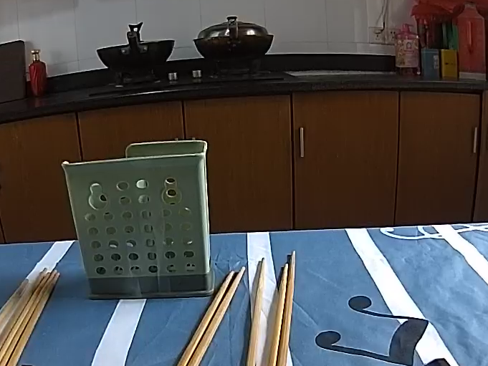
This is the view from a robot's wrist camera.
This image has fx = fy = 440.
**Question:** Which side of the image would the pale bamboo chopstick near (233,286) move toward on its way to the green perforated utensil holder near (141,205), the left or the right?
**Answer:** Left

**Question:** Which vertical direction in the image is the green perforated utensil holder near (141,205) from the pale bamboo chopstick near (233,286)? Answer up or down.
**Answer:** Up

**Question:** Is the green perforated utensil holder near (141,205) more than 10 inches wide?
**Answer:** No

